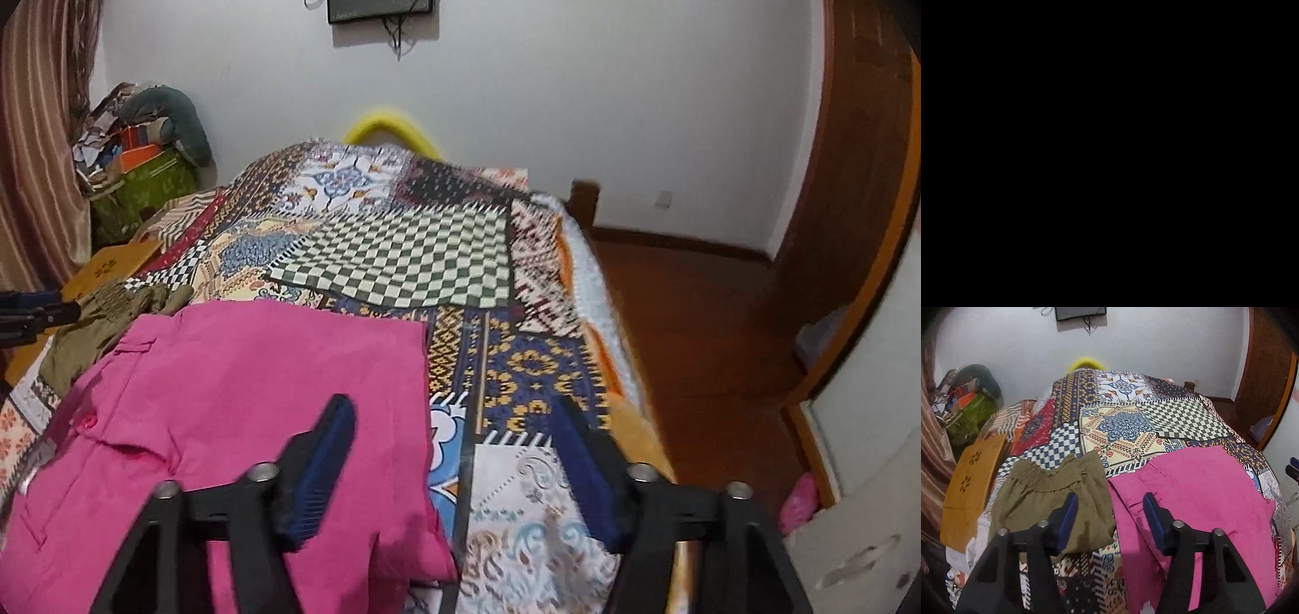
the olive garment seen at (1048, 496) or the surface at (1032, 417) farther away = the surface at (1032, 417)
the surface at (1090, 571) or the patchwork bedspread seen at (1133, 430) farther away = the patchwork bedspread seen at (1133, 430)
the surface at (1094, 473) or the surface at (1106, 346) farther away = the surface at (1106, 346)
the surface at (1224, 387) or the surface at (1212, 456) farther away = the surface at (1224, 387)
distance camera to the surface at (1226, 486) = 0.20 m
